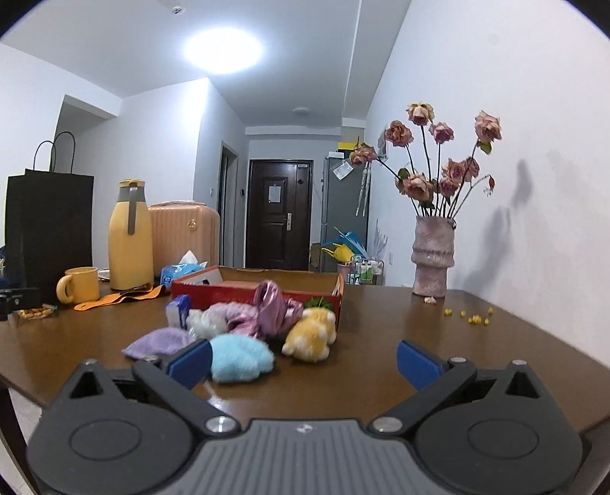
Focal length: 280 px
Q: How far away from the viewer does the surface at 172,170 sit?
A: approximately 2.76 meters
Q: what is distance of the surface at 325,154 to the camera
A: approximately 4.71 meters
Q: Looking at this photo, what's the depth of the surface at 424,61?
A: approximately 1.14 meters
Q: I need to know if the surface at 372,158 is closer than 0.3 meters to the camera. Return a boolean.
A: false
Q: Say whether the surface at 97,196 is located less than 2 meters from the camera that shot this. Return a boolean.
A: false
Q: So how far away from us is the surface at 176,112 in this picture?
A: approximately 2.66 meters
